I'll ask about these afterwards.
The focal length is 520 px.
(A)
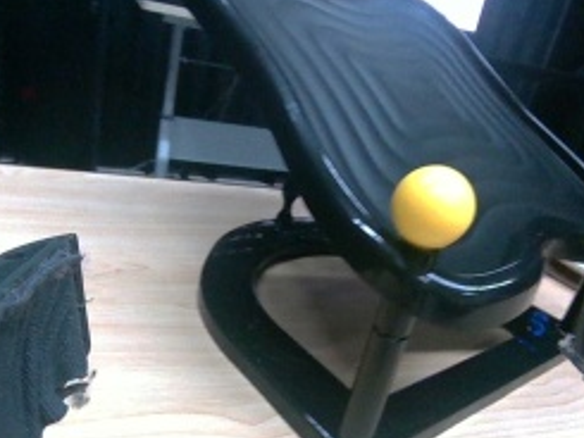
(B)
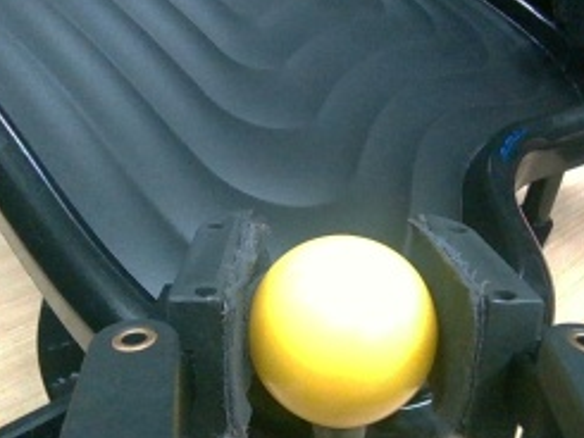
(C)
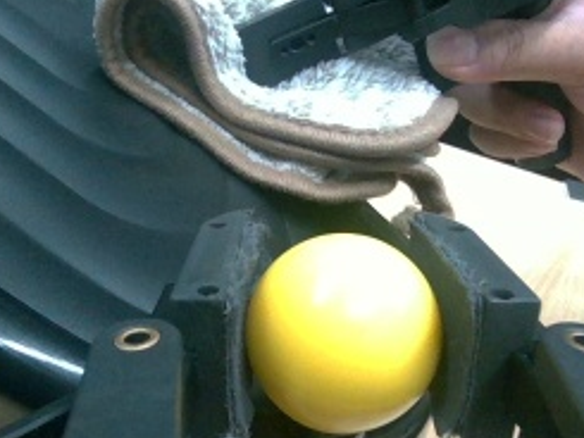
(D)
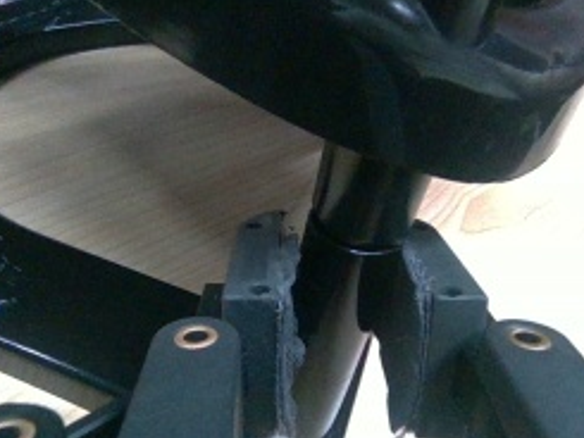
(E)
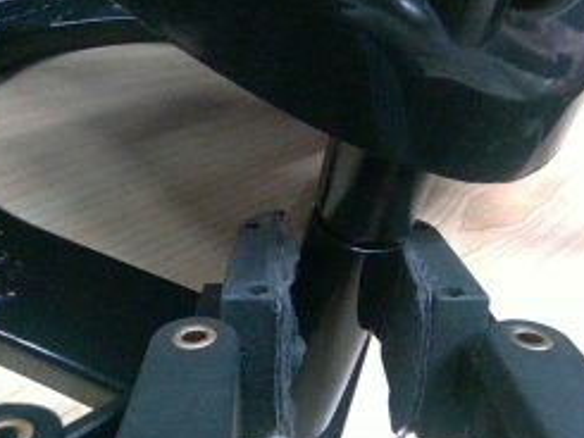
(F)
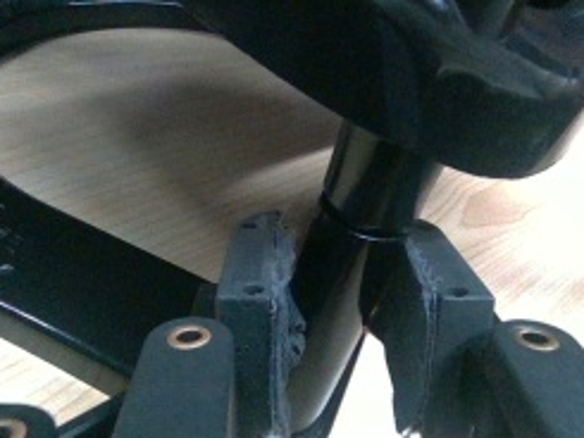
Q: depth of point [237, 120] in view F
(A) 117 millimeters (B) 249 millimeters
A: (B)
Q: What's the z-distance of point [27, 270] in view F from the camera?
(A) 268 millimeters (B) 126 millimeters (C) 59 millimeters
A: (B)
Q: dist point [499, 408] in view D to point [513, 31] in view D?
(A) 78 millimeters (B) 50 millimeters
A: (B)
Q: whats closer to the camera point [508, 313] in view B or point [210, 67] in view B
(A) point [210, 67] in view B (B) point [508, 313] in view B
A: (B)
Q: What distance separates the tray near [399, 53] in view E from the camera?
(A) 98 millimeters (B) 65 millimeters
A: (B)
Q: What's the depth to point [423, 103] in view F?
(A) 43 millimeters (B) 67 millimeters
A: (B)
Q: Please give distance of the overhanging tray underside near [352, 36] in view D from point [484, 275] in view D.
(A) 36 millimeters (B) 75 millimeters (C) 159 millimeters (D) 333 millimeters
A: (C)
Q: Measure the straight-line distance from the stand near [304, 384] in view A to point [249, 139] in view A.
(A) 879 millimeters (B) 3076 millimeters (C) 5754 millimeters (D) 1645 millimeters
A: (D)
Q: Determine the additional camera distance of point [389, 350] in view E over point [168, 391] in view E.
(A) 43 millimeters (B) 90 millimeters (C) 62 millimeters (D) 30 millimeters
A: (D)
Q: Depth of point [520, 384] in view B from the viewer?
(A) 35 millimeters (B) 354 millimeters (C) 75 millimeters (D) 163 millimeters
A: (C)
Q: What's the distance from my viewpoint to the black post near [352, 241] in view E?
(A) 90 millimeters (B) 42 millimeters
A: (A)
